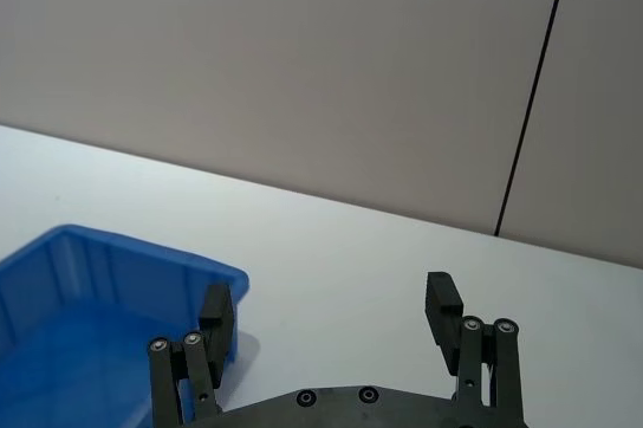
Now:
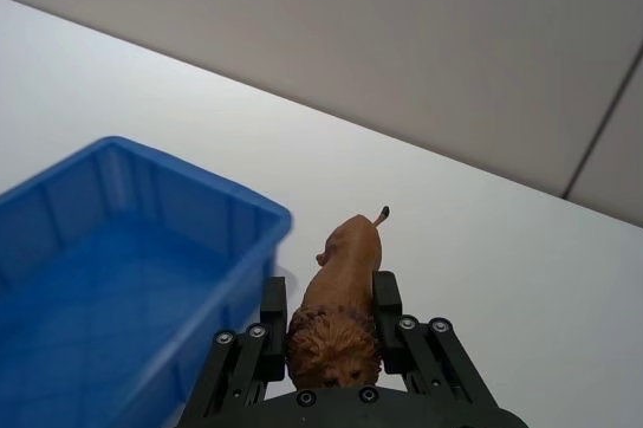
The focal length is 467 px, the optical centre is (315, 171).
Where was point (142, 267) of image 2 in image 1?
[102, 352]
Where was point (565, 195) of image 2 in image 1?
[497, 233]
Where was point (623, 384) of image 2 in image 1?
[573, 393]
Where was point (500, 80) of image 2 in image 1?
[422, 137]
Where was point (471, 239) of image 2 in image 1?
[418, 283]
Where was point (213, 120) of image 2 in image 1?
[162, 204]
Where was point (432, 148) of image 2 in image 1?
[373, 206]
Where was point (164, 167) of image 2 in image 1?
[119, 247]
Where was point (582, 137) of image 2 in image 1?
[500, 178]
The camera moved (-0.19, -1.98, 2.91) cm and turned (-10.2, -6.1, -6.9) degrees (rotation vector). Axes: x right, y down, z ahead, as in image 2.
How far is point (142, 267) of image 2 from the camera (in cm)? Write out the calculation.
Match in image 1: (102, 352)
Lens distortion: small
With the camera's turn undone = (102, 352) rotated by (10.2, 6.1, 6.9) degrees = (154, 235)
Shift in y = 235 - 267 = -32 px
Pixels from centre = 235 - 171 = 64 px
Depth = (focal length * move down - pixels from centre * move ahead) / shift = (467 * (-1.98) - 64 * 2.91) / (-32) = (-924.66 - 186.24) / (-32) = -1110.9 / (-32) = 34.7 cm
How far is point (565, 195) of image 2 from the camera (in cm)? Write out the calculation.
Match in image 1: (497, 233)
Lens distortion: small
With the camera's turn undone = (497, 233) rotated by (10.2, 6.1, 6.9) degrees = (550, 176)
Shift in y = 176 - 195 = -19 px
Pixels from centre = 176 - 171 = 5 px
Depth = (focal length * move down - pixels from centre * move ahead) / shift = (467 * (-1.98) - 5 * 2.91) / (-19) = (-924.66 - 14.55) / (-19) = -939.21 / (-19) = 49.4 cm
